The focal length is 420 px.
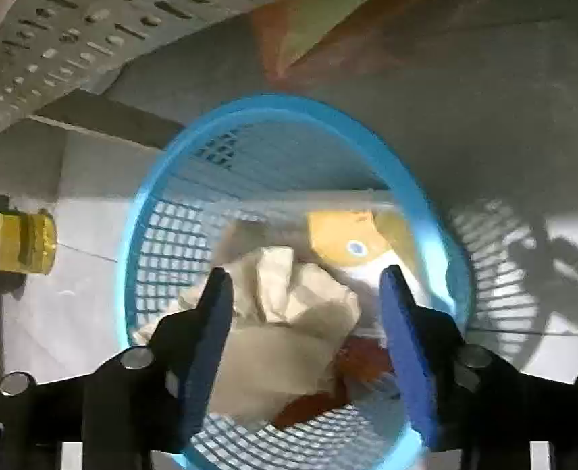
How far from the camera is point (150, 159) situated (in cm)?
70.5

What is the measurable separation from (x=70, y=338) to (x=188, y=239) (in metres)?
0.704

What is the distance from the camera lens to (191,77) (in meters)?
0.647

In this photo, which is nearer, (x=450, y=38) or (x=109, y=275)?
(x=450, y=38)

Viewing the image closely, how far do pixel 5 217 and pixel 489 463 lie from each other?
1115mm

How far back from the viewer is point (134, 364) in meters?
0.083

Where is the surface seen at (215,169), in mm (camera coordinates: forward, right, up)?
(336, -61, 53)

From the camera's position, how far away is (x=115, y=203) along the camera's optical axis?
77.1 cm

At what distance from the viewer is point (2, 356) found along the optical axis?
1271 mm

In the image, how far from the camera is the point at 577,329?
299mm

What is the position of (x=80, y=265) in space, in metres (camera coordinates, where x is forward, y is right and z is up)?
(0.852, -0.469, -0.080)

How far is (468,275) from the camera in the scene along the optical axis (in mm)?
369

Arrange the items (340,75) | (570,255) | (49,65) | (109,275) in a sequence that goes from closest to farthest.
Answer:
(49,65) → (570,255) → (340,75) → (109,275)

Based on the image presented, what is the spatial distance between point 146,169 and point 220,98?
0.210 m

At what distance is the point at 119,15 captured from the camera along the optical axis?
129 millimetres

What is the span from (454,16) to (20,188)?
1.006 meters

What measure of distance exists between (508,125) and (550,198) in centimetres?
8.3

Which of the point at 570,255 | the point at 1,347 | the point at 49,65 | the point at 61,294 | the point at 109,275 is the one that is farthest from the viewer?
the point at 1,347

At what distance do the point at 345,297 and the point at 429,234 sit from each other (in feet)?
0.507

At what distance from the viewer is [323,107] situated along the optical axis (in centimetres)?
22.0

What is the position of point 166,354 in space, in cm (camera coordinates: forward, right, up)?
(9.0, -2.8, -2.8)

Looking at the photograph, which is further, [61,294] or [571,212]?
[61,294]

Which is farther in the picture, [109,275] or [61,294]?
[61,294]
